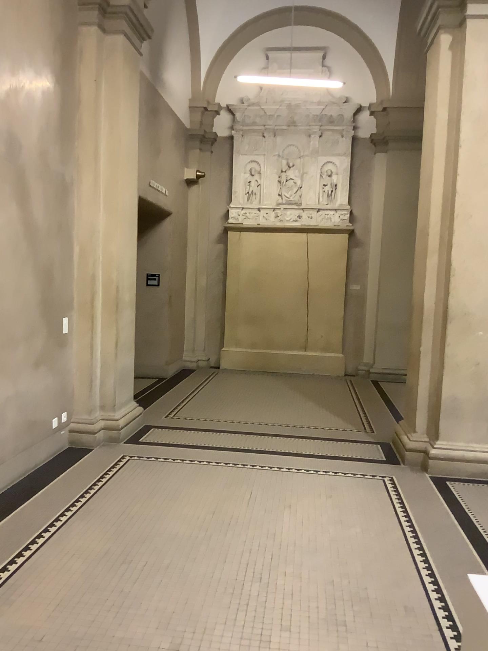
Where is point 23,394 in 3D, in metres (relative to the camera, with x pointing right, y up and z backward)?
(-1.74, -0.60, -4.28)

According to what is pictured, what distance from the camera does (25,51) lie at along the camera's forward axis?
406 cm

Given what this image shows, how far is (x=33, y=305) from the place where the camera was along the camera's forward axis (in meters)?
4.41

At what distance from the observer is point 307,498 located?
4.05 m

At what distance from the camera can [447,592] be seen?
2816mm

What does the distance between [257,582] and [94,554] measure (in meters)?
0.97

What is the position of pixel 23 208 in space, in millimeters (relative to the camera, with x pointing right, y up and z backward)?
(-1685, 840, -4137)

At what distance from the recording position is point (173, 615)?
260 centimetres

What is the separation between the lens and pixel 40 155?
4473mm

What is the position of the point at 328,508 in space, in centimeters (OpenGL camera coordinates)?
(61, -137, -389)

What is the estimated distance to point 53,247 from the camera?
489 cm

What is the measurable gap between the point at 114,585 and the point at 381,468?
105 inches

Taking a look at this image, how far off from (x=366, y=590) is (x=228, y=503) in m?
1.29

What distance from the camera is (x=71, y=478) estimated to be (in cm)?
423

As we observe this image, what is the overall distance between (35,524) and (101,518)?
41 cm

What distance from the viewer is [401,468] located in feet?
15.6
